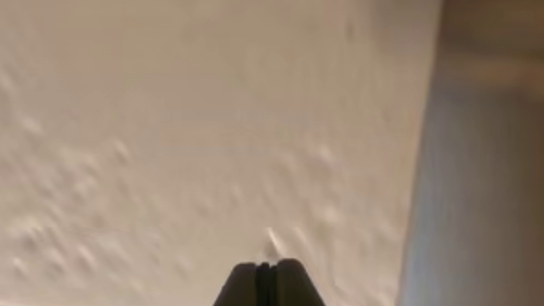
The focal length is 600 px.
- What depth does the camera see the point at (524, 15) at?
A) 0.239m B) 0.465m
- A
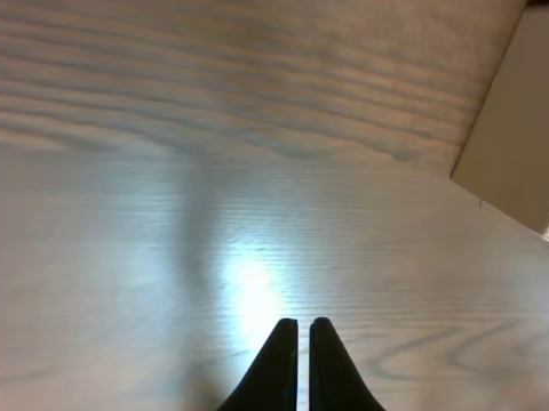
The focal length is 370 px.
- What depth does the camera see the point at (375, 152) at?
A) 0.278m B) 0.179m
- A
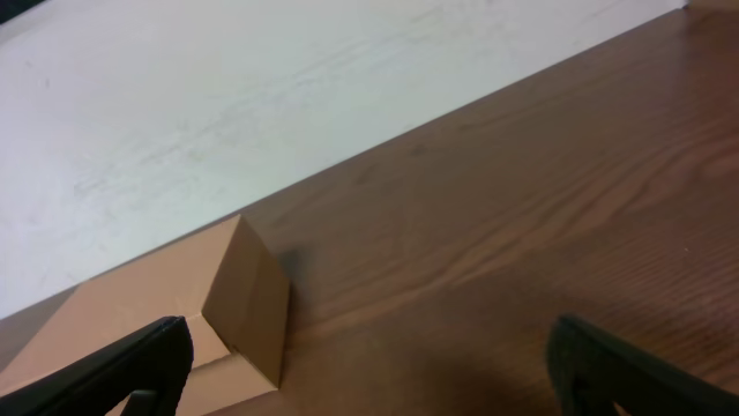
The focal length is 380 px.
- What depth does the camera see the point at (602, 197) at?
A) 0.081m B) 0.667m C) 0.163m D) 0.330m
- D
